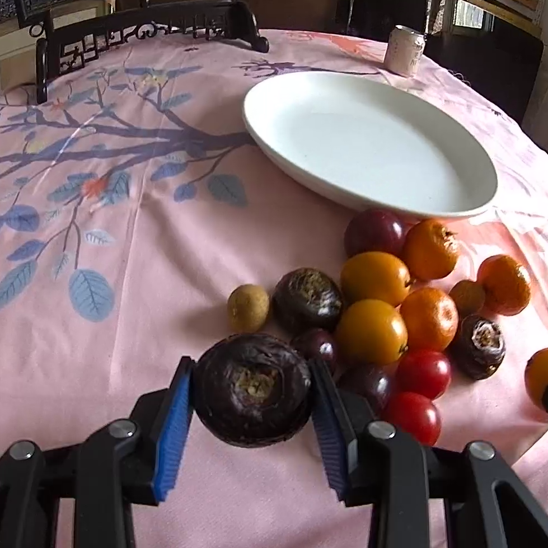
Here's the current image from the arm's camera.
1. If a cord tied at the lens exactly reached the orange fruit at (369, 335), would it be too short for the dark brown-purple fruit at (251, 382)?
no
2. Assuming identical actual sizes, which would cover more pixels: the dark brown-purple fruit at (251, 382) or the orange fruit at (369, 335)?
the dark brown-purple fruit
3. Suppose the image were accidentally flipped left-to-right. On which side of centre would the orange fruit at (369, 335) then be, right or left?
left
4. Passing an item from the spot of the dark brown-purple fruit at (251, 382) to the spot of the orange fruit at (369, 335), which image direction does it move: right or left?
right
